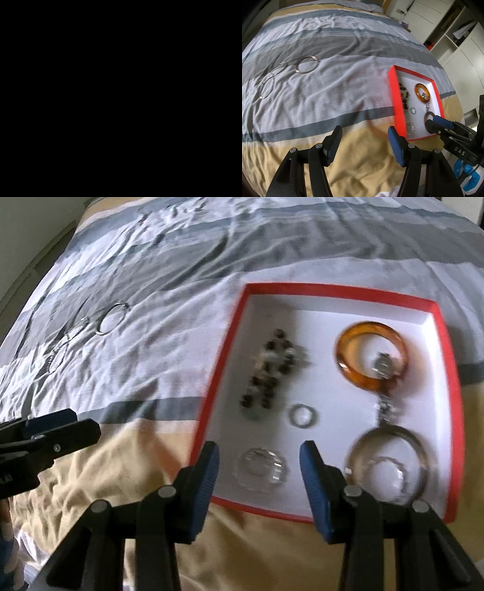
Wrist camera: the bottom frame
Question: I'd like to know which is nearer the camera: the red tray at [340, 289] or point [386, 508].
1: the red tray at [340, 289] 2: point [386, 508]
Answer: 2: point [386, 508]

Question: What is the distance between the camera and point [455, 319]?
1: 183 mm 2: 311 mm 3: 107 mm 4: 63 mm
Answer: 1: 183 mm

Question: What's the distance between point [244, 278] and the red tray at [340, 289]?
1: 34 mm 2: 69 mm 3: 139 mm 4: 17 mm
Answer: 3: 139 mm

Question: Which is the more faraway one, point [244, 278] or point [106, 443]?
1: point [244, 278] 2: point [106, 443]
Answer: 1: point [244, 278]

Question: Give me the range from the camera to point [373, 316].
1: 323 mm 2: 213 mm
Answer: 2: 213 mm

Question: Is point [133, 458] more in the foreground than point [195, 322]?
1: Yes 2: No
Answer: 1: Yes

